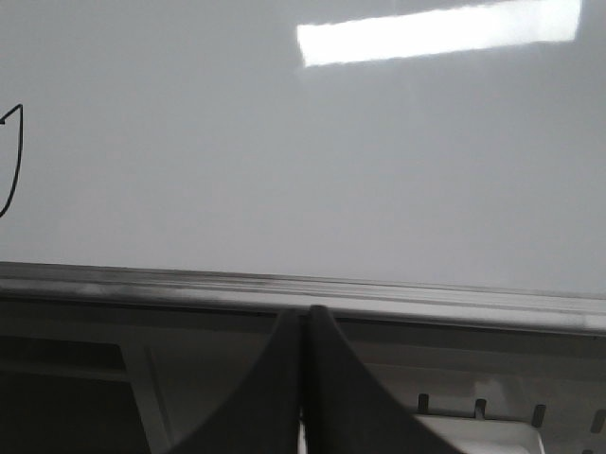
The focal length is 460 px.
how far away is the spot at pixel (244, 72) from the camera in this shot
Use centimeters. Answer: 29
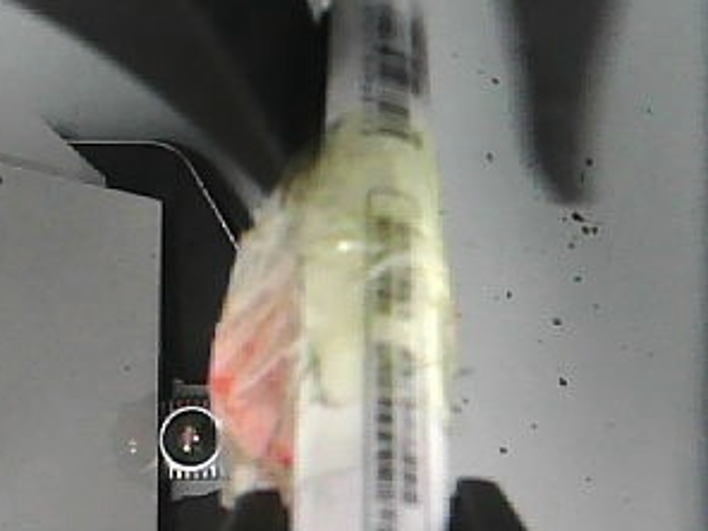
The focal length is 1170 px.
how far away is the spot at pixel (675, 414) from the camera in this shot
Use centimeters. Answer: 106
